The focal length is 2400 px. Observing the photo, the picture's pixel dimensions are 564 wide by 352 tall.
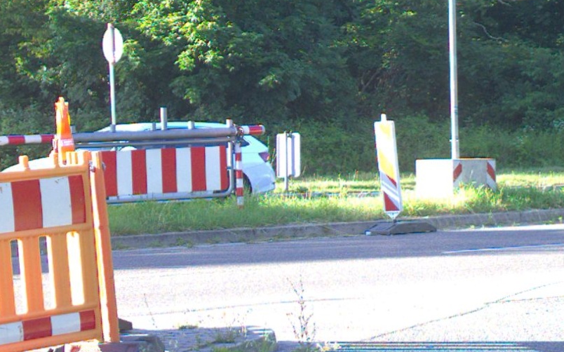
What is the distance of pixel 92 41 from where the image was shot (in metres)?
57.1

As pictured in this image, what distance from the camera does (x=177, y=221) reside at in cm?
2630

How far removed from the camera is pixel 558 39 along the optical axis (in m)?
65.5

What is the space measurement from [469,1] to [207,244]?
3446 centimetres

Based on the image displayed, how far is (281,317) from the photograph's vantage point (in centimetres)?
1672

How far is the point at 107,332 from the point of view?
12.6 metres

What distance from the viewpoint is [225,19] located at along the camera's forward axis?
180 feet

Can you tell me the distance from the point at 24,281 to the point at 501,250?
5.44 metres

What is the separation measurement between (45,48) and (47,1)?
638 cm

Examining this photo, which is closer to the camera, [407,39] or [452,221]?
[452,221]

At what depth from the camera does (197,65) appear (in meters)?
56.5

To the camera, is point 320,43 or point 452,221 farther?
point 320,43

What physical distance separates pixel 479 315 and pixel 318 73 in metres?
39.8

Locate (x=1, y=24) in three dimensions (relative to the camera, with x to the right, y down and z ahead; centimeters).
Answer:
(-709, -381, 6064)

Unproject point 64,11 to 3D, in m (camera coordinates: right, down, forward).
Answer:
(-5.48, -4.12, 60.49)

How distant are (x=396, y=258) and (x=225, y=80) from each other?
109 ft

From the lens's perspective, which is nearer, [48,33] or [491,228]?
[491,228]

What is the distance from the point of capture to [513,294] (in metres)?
18.1

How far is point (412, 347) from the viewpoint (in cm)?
1441

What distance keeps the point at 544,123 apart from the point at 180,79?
31.2 feet

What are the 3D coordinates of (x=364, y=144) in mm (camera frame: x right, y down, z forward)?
(1946, -731, 56574)
